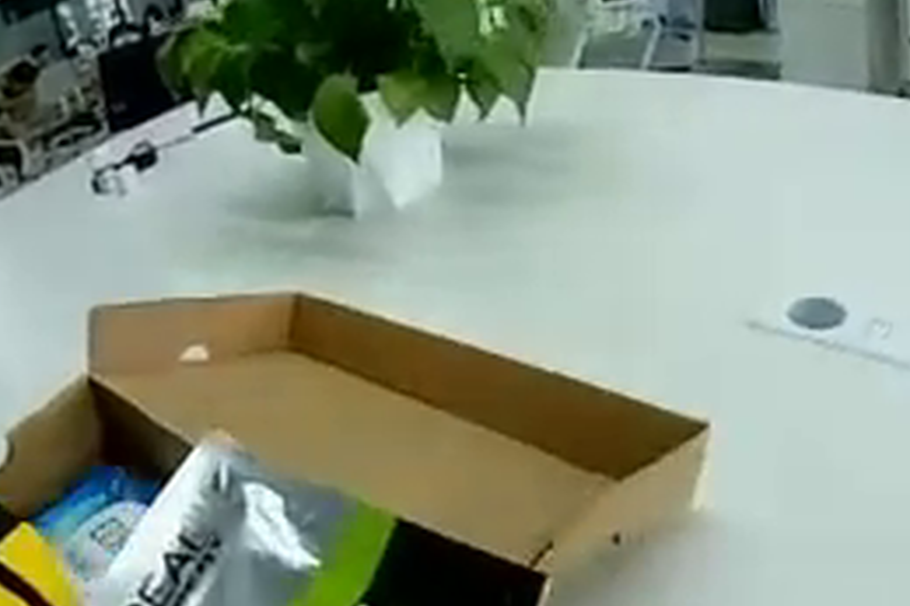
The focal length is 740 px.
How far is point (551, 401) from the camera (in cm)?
36.7
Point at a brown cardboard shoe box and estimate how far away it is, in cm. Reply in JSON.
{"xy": [533, 464], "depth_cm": 35.5}
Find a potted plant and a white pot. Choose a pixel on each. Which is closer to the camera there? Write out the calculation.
Potted plant: pixel (351, 40), depth: about 58.2 cm
White pot: pixel (400, 166), depth: about 70.9 cm
Comparison: 58.2 < 70.9
Closer: potted plant
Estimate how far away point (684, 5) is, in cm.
421.0
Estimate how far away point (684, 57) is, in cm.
384.5
